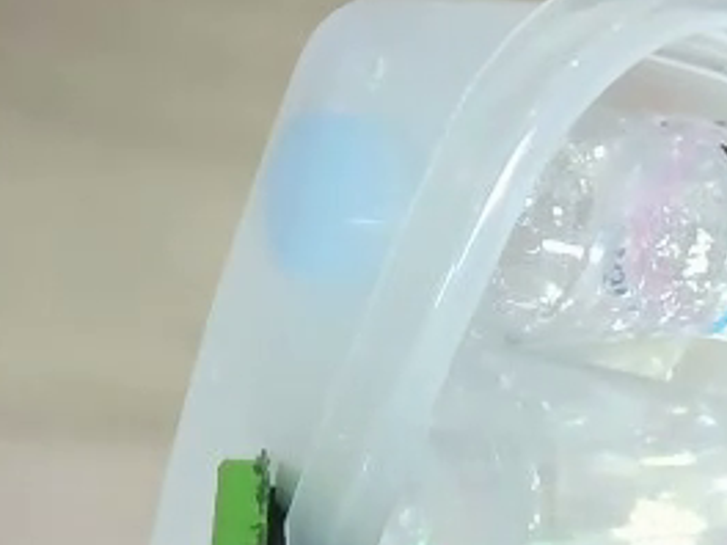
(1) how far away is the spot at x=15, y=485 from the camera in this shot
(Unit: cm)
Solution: Roughly 35.1 cm from the viewpoint.
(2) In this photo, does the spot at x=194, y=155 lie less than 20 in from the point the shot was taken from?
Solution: Yes.
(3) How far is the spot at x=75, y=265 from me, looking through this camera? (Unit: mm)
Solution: I'd estimate 314 mm.
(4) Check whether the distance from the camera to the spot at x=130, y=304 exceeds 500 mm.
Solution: No.
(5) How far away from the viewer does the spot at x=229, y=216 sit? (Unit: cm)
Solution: That's 33.3 cm.
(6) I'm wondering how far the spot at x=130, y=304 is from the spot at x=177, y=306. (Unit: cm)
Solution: About 1.7 cm apart.
